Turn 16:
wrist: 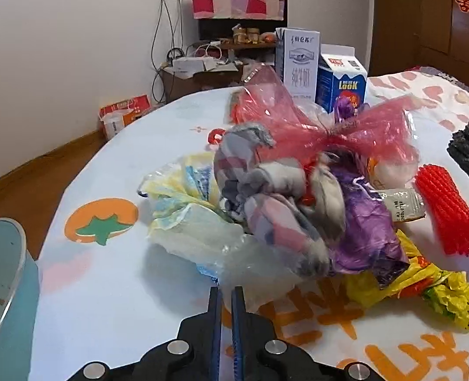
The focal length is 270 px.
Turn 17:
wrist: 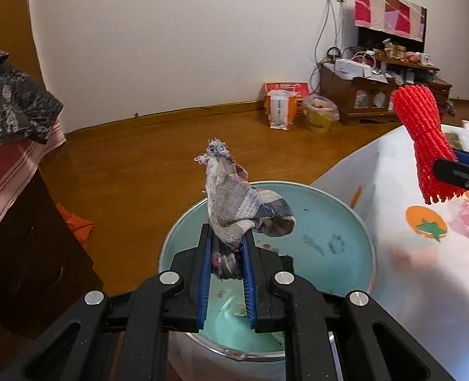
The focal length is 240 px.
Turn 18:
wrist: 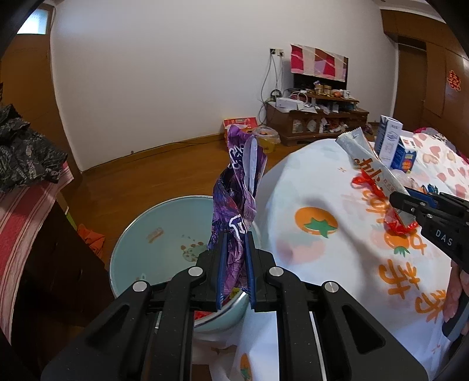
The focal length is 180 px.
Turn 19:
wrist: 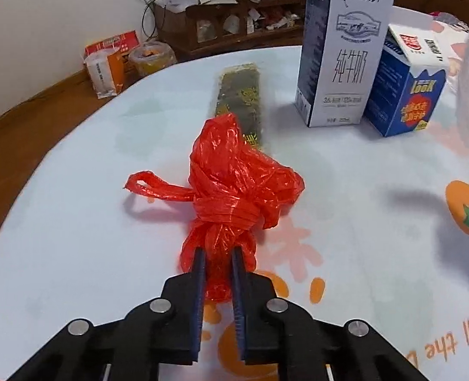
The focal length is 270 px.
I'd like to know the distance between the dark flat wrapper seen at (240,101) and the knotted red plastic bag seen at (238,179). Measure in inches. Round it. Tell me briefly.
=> About 4 inches, straight-line.
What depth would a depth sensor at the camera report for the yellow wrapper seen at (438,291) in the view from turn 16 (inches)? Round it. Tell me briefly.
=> Depth: 5 inches.
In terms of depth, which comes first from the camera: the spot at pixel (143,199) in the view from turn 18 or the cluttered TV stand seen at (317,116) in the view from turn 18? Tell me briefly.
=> Going with the spot at pixel (143,199) in the view from turn 18.
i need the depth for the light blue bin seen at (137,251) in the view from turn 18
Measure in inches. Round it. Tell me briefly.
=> Depth: 11 inches.
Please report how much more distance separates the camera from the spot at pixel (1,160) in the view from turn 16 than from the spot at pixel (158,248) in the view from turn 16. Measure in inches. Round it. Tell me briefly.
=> That's about 49 inches.
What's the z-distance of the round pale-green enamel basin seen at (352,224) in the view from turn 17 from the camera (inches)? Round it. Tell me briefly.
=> I'd say 10 inches.
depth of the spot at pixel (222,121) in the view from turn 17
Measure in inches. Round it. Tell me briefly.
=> The spot at pixel (222,121) in the view from turn 17 sits about 75 inches away.
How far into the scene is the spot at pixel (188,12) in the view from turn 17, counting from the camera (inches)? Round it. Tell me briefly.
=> Around 57 inches.
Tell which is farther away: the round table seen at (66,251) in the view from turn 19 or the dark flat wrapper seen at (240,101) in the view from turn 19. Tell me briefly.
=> the dark flat wrapper
